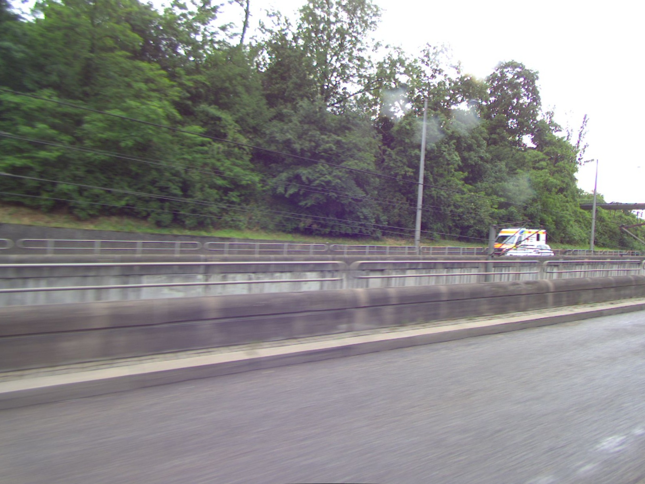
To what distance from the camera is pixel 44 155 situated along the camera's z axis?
19.5 metres

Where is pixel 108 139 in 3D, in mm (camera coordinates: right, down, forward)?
(-10879, -5003, 20582)

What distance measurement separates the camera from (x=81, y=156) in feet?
66.6

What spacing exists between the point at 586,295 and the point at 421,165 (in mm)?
22802

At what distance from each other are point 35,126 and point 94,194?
382cm

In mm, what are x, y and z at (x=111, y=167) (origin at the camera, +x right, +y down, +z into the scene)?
(-11290, -3808, 21641)

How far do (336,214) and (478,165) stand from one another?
18348mm

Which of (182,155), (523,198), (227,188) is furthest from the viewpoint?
(523,198)

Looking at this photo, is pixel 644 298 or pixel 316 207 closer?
pixel 644 298

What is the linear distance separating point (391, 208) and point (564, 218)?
98.5 feet

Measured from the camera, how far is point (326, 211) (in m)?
31.0

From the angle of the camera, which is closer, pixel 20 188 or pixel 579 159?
pixel 20 188

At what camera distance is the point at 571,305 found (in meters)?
8.72

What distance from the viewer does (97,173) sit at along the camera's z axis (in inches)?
816

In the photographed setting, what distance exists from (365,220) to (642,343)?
23.2 metres

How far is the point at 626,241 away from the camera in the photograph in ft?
196

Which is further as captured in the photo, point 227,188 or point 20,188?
point 227,188

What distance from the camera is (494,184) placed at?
3962cm

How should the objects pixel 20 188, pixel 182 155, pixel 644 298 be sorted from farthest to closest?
pixel 182 155 > pixel 20 188 > pixel 644 298

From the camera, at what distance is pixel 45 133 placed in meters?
20.1

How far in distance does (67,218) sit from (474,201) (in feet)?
102

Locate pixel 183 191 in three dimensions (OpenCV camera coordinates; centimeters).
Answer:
(-801, -281, 2326)

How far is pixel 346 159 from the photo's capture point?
2601 centimetres
